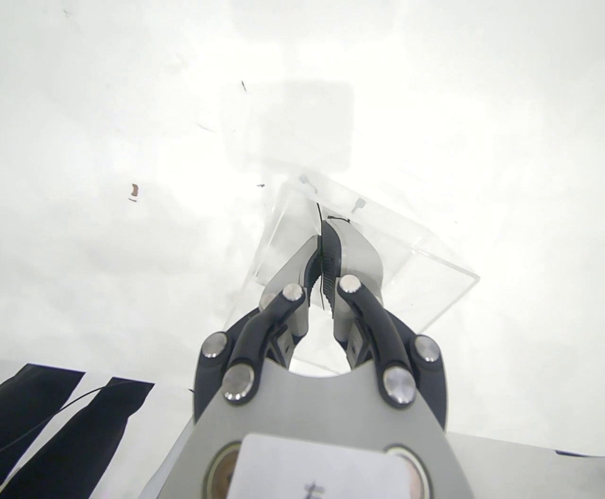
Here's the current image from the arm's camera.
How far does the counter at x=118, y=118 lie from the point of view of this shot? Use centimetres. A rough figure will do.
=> roughly 11 centimetres
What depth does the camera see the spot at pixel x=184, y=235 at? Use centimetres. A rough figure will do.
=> roughly 13 centimetres
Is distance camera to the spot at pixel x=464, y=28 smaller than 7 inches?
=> yes
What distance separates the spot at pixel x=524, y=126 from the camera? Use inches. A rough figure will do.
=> roughly 4 inches
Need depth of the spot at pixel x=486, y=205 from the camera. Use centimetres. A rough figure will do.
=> roughly 12 centimetres
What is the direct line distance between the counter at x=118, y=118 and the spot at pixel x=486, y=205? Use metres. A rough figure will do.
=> roughly 0.20 metres
